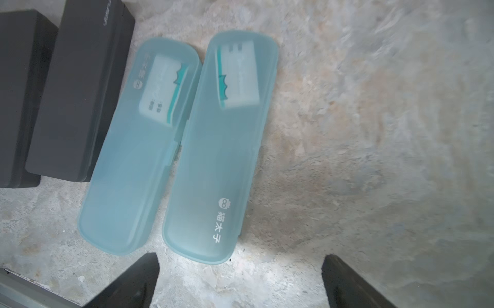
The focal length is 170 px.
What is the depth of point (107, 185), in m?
0.188
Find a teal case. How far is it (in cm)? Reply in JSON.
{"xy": [131, 173], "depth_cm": 18.7}
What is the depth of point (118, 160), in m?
0.190
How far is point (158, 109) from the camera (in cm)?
18.9
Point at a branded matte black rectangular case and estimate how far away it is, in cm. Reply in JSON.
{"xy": [79, 99], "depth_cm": 19.7}
